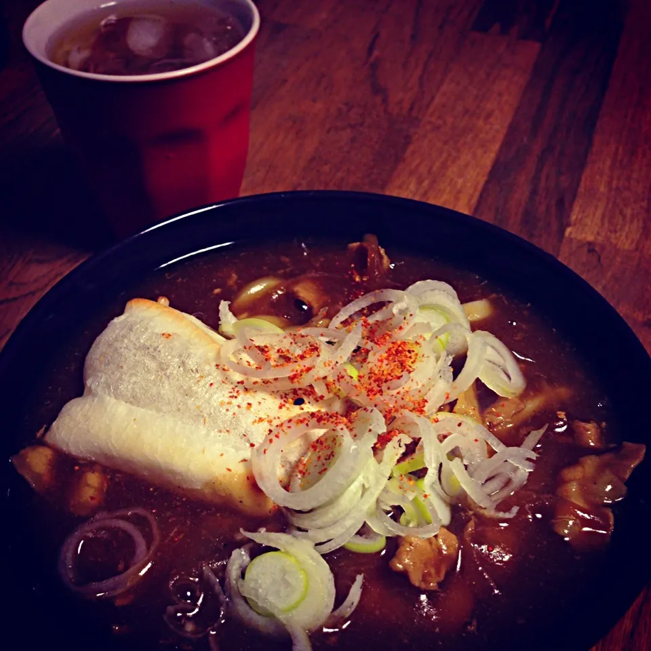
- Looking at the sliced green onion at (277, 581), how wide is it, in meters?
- 0.015 m.
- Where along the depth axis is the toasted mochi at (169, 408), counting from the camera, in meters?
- 0.280 m.
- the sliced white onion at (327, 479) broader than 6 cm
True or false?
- False.
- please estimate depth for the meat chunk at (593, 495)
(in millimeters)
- 269 mm.
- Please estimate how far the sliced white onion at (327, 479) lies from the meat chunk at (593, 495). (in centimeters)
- 6.6 cm.
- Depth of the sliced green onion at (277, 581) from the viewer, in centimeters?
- 25.6 cm.
